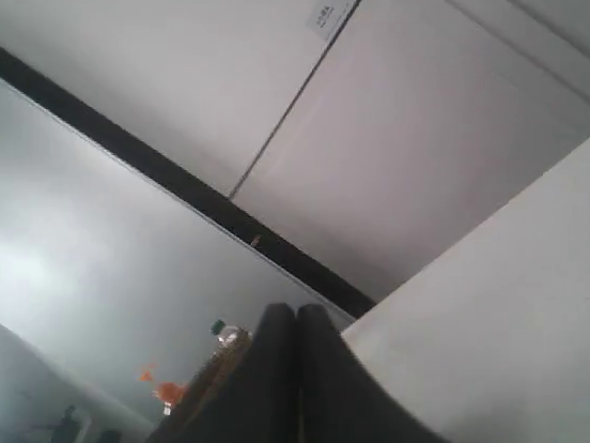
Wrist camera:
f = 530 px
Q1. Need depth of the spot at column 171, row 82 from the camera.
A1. 125.4 centimetres

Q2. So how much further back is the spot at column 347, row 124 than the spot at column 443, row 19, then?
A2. 15.4 centimetres

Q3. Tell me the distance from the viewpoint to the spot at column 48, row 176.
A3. 149.8 centimetres

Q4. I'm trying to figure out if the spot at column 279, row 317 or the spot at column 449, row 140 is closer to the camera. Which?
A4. The spot at column 279, row 317

